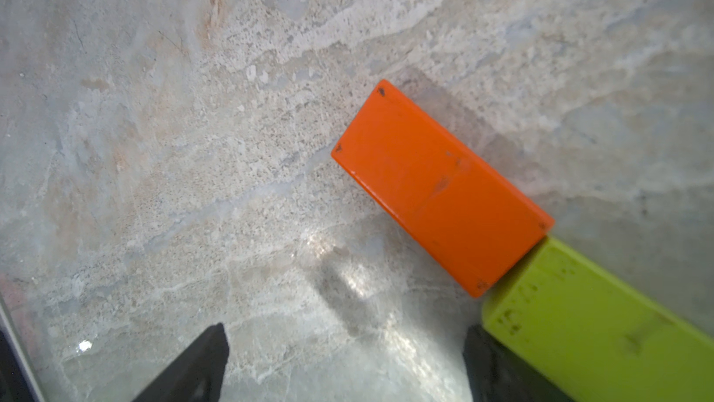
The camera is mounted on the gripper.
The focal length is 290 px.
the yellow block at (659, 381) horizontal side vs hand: right
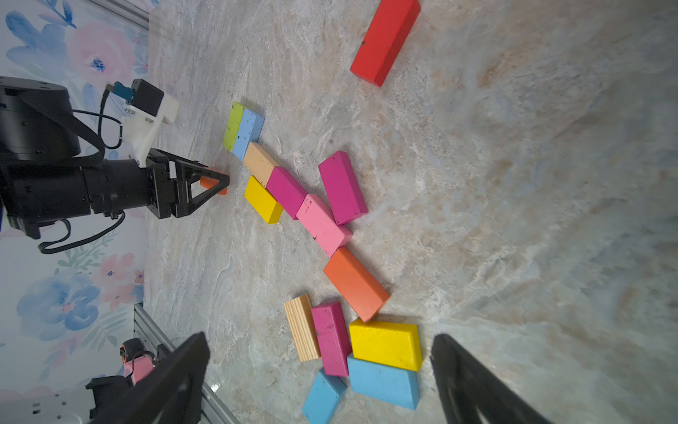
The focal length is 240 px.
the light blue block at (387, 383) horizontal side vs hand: right
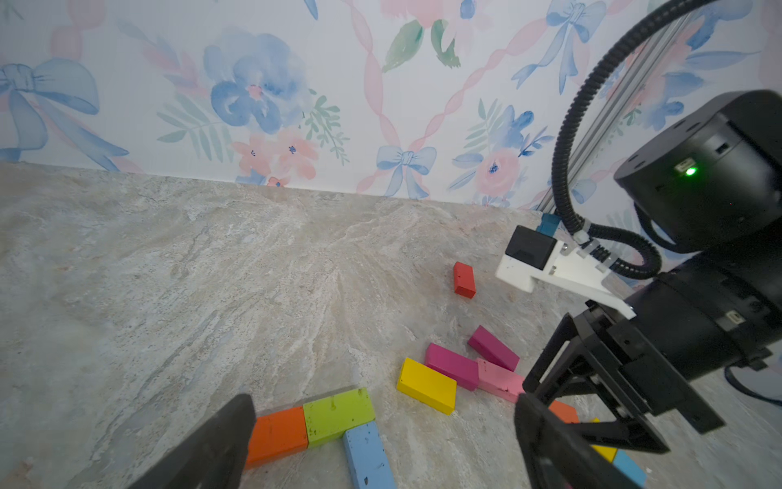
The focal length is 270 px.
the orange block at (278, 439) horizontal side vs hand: left
